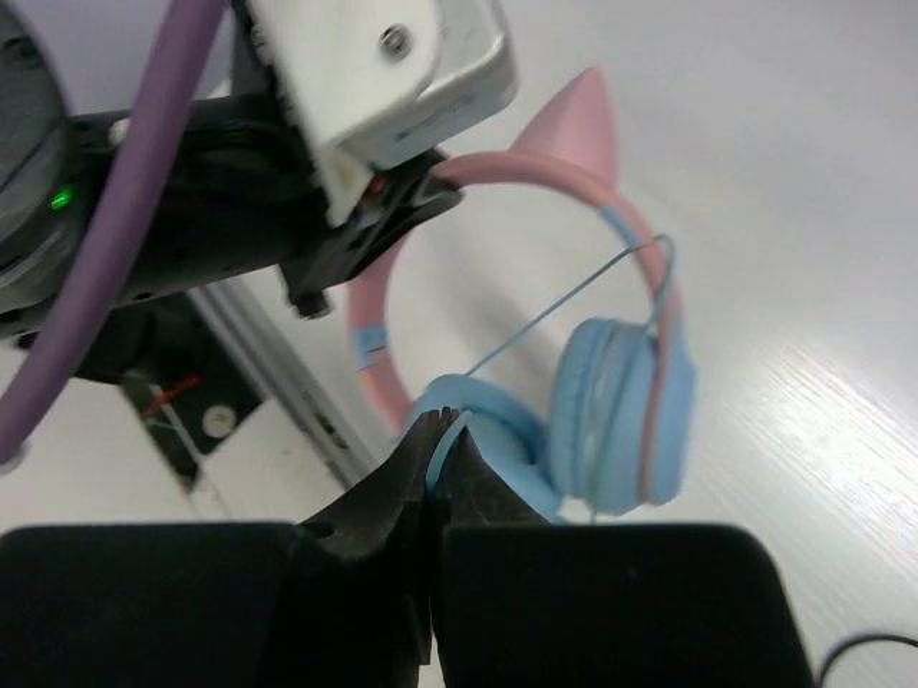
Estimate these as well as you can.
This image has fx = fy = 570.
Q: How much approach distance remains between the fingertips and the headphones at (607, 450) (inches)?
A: approximately 1.6 inches
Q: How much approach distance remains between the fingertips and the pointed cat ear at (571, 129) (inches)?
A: approximately 5.7 inches
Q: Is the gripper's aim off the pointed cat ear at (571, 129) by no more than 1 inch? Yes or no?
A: no
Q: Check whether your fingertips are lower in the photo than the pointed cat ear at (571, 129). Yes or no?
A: yes
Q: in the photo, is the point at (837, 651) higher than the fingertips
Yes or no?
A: no
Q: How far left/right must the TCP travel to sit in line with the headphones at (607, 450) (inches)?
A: right: 2.7 inches
